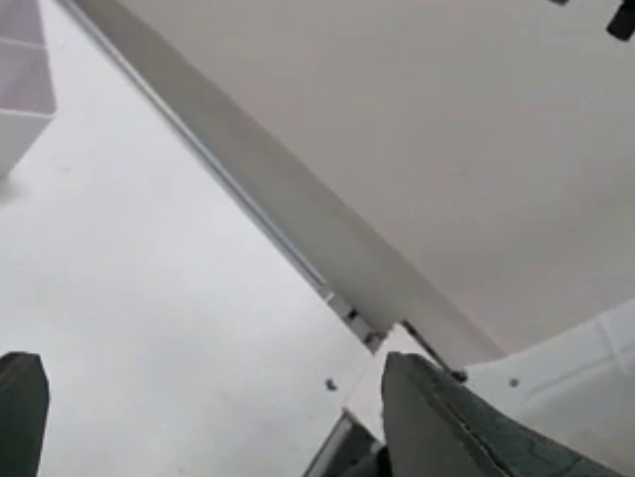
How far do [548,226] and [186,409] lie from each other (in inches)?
17.16

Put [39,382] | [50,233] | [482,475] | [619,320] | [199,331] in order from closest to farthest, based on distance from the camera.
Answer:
[482,475] → [39,382] → [619,320] → [50,233] → [199,331]

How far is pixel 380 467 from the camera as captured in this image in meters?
0.605

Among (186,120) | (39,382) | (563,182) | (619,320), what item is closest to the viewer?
(39,382)

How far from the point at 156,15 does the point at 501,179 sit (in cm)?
39.8

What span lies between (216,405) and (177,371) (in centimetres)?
3.9

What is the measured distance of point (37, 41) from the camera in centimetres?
59.2

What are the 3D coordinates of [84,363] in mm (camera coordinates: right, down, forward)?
(-159, 85, 552)

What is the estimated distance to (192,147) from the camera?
0.852 metres

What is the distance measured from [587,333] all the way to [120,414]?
1.004 feet

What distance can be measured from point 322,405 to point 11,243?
0.299 m

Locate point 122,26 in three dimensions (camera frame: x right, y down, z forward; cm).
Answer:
(-21.2, -22.9, 89.9)

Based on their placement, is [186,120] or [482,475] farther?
[186,120]

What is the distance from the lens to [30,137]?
1.918ft

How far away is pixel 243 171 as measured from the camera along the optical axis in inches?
35.78

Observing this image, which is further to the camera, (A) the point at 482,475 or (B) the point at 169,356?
(B) the point at 169,356

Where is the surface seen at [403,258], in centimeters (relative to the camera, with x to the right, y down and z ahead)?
(9.0, 2.2, 89.4)

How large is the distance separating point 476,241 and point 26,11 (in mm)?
493

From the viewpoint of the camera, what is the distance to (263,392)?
2.208ft

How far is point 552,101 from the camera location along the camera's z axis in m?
0.826

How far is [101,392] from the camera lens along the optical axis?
547mm

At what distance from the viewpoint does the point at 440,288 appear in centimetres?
89.4
